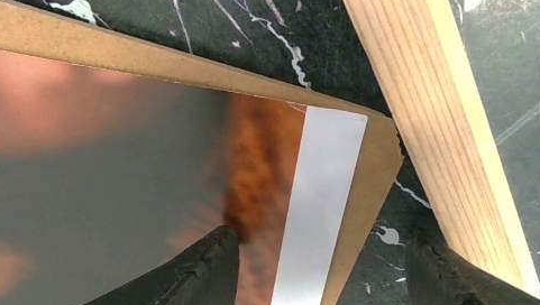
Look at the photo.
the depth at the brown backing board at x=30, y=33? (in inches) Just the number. 5.1
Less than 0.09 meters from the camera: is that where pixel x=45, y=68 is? nope
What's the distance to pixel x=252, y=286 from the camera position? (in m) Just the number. 0.163
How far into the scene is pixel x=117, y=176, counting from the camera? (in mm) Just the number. 148
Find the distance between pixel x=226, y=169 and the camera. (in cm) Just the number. 14.2
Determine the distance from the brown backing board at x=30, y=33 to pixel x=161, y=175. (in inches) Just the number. 1.9
